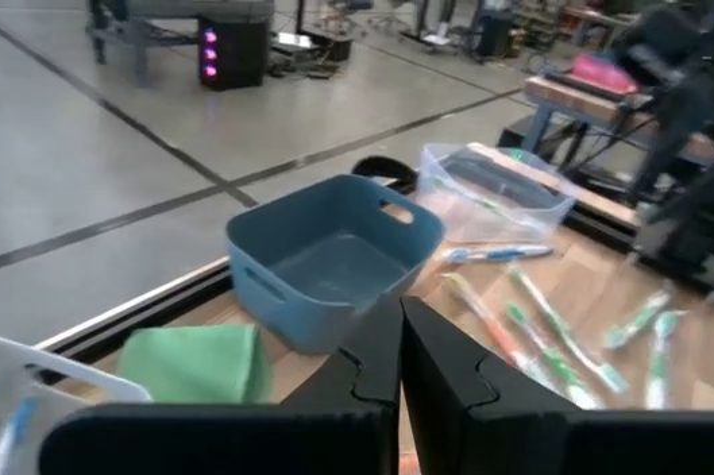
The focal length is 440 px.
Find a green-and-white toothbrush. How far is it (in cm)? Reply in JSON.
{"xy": [599, 366], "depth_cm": 43.8}
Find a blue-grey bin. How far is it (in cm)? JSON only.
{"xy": [325, 254], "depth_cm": 50.5}
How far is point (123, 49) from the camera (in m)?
3.27
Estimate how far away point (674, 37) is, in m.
0.28
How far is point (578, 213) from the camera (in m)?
0.69
